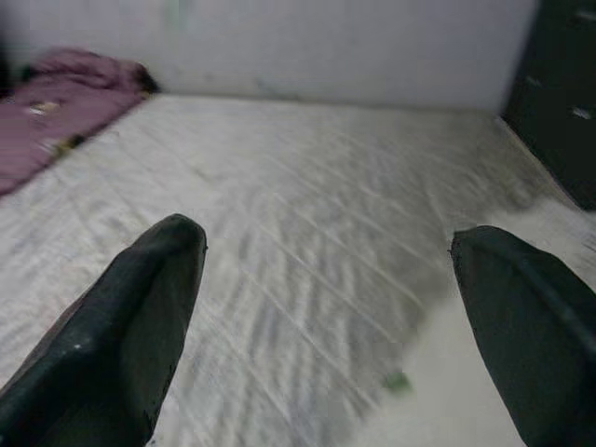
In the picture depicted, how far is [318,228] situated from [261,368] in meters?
0.326

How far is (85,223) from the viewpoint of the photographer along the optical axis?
794 millimetres

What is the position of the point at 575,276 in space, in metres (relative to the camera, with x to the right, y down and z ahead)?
(0.052, 0.010, 0.071)

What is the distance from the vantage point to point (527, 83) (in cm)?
108.9

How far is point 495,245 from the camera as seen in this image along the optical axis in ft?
0.278

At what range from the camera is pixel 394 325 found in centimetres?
58.6

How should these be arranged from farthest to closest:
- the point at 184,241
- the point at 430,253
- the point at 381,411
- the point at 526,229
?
1. the point at 430,253
2. the point at 526,229
3. the point at 381,411
4. the point at 184,241

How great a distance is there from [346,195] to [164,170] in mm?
464

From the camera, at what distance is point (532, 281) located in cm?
7.1

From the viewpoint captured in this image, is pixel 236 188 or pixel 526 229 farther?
pixel 236 188

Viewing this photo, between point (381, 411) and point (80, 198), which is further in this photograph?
point (80, 198)

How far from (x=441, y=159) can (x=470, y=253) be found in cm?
99.3

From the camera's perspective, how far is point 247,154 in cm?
103.1

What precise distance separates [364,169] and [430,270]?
370mm

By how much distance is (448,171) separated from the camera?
0.957m

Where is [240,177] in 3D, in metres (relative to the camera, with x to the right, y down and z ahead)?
(-0.140, -0.109, 0.933)

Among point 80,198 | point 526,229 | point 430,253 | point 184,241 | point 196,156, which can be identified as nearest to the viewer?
point 184,241

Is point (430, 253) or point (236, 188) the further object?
point (236, 188)

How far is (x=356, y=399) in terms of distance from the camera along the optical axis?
49.1 cm

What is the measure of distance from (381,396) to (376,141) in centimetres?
76.8

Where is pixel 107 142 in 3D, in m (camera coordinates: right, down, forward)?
(-0.550, -0.232, 1.093)

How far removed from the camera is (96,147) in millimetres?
1066

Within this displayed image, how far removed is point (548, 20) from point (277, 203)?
34.85 inches
